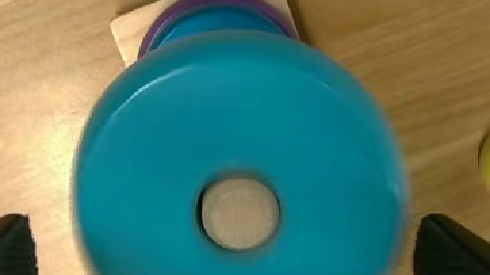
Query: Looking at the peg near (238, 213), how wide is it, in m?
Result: roughly 0.014 m
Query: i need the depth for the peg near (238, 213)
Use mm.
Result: Approximately 99 mm.
